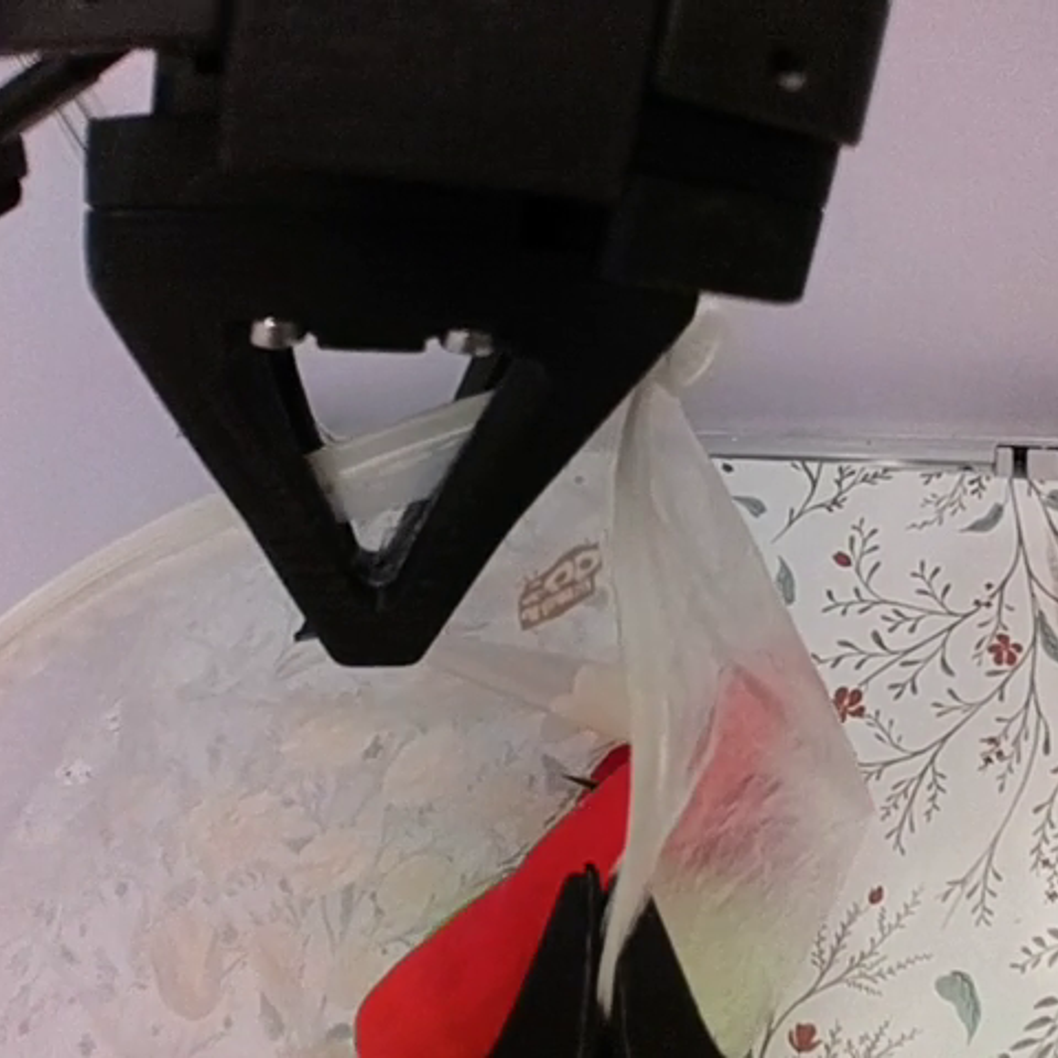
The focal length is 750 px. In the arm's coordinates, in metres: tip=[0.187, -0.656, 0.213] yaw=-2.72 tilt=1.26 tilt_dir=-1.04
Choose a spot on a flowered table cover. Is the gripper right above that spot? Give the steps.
Flowered table cover: pixel (243, 825)
Spot straight below the gripper: (786, 1031)
Error right in the image ~ -0.294 m
Error up in the image ~ 0.115 m
Image right, in the arm's axes = (cos(yaw), sin(yaw)) = (cos(-2.72), sin(-2.72)) = (-0.912, -0.409)
Image up, in the arm's axes = (-sin(yaw), cos(yaw)) = (0.409, -0.912)
Move = error right * image right + error up * image up = -0.294 * (-0.912, -0.409) + 0.115 * (0.409, -0.912) = (0.315, 0.015) m
New position = tip + move = (0.187, -0.656) + (0.315, 0.015) = (0.502, -0.641) m
Distance to move = sqrt(0.315**2 + 0.015**2) = 0.315 m
Lined up (within 0.02 m)? 0.315 >= 0.02, so no
